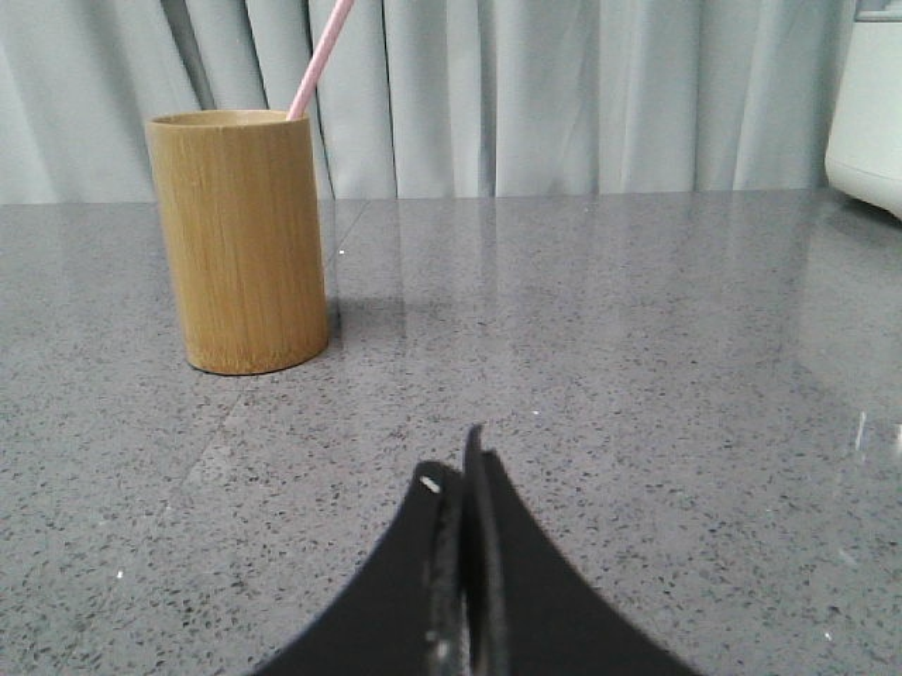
How far is the bamboo holder at (241,240) from the white appliance at (867,106) (metres)? Answer in a sentence.
Answer: distance from the bamboo holder to the white appliance is roughly 0.54 meters
Exceeds 0.1 meters in width: the bamboo holder?
Answer: no
Check which of the white appliance and the bamboo holder is farther from the camera. Answer in a sentence.
Answer: For the white appliance versus the bamboo holder, the deeper object is the white appliance.
